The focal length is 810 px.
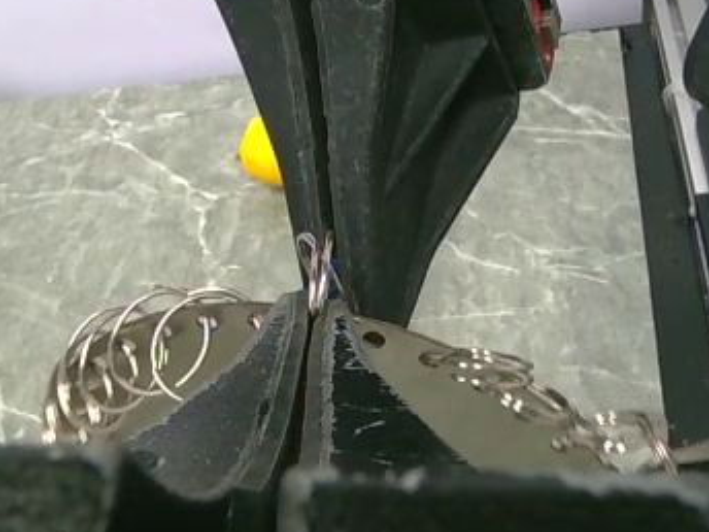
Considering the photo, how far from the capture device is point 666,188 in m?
0.535

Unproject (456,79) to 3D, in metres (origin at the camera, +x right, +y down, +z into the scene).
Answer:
(0.023, -0.042, 0.180)

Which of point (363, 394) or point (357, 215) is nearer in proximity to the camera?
point (363, 394)

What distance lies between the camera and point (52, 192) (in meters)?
0.704

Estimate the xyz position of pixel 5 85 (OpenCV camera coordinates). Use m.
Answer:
(-0.396, -0.204, 0.897)

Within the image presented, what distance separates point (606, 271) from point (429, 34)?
1.156ft

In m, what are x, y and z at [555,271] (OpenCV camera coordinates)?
(0.125, 0.003, 0.506)

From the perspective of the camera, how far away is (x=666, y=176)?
54.3cm

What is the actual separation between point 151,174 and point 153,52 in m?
0.210

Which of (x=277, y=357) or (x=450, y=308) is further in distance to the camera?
(x=450, y=308)

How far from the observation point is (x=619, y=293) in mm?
481

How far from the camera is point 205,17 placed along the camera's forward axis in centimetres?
79.3

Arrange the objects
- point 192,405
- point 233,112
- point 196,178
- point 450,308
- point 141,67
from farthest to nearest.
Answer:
point 141,67
point 233,112
point 196,178
point 450,308
point 192,405

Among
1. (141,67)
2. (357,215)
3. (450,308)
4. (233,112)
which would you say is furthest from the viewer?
(141,67)

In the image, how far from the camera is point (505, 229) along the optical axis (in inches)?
21.27

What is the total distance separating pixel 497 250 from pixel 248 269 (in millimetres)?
175

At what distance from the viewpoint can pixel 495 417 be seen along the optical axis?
0.517ft

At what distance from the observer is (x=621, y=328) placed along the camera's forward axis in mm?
465

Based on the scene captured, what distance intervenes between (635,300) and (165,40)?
558 mm

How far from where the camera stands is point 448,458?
0.263 feet

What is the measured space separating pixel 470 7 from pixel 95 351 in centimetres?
10.9

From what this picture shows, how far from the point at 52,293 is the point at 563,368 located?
37.7 centimetres

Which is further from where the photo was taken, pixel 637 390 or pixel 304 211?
pixel 637 390
